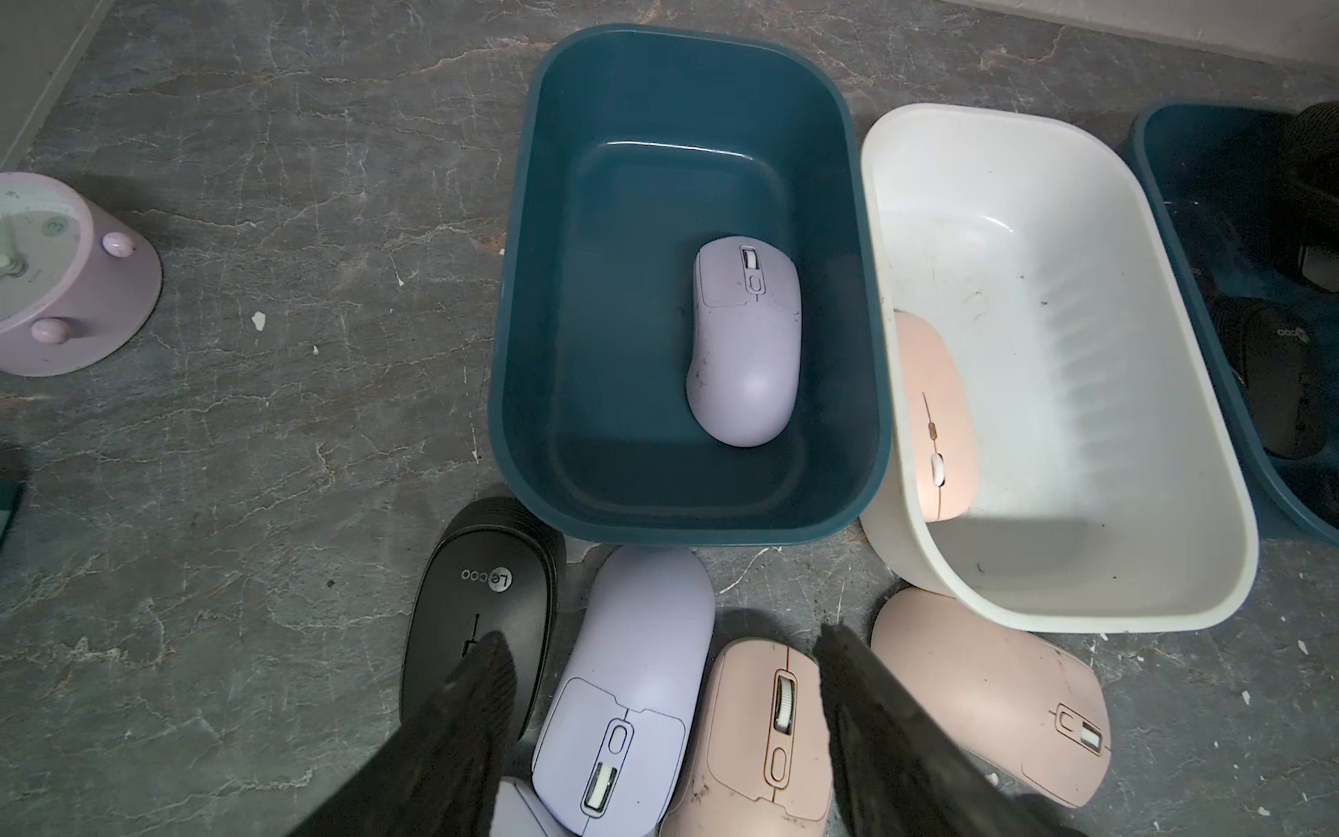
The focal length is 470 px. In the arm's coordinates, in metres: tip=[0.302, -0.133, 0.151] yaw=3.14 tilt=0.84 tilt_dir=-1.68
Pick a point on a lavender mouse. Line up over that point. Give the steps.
Lavender mouse: pixel (630, 689)
Spot straight below the gripper: (638, 625)
Error right in the image ~ -0.002 m
Error up in the image ~ -0.022 m
Image right, in the arm's axes = (cos(yaw), sin(yaw)) = (cos(3.14), sin(3.14)) = (-1.000, 0.002)
Image up, in the arm's axes = (-sin(yaw), cos(yaw)) = (-0.002, -1.000)
Move = error right * image right + error up * image up = -0.002 * (-1.000, 0.002) + (-0.022) * (-0.002, -1.000) = (0.002, 0.022) m
New position = tip + move = (0.302, -0.133) + (0.002, 0.022) = (0.304, -0.111) m
Length of the move = sqrt(0.002**2 + 0.022**2) = 0.022 m
Lined up to begin with (within 0.02 m)? 0.022 >= 0.02, so no
